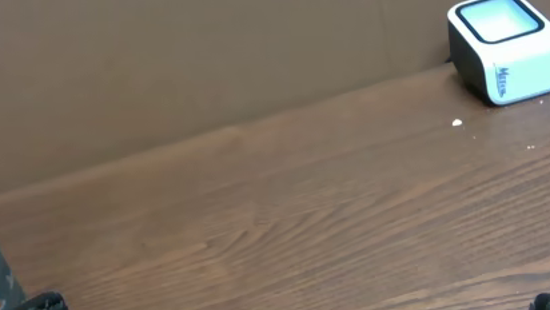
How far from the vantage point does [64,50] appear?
1.921 ft

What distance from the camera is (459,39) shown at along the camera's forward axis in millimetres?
489

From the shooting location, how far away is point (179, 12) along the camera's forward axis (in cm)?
56.7

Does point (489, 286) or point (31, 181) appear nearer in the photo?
point (489, 286)

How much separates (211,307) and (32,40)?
0.45 meters

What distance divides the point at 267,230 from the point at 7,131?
1.506 feet

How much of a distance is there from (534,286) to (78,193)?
534 mm

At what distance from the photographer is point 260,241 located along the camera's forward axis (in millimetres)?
388

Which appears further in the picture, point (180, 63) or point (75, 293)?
point (180, 63)

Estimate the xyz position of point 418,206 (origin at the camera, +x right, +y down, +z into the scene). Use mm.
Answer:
(123, 44, 367)

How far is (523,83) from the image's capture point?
17.82 inches

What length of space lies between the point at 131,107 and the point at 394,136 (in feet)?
1.21

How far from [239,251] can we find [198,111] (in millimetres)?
299

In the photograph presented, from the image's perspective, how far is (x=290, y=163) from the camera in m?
0.49

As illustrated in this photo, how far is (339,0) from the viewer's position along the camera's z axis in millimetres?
565

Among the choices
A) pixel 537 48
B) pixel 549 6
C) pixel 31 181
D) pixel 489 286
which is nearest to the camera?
pixel 489 286

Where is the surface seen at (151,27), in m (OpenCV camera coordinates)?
(-0.160, -0.166, 0.574)

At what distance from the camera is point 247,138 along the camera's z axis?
581mm

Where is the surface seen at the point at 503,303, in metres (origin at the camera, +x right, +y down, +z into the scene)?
(0.145, 0.094, 0.264)

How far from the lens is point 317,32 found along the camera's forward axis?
584mm

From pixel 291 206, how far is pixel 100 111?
0.35 m

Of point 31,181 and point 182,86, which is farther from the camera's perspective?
point 31,181

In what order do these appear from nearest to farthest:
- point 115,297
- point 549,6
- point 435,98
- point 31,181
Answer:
point 115,297 < point 435,98 < point 549,6 < point 31,181
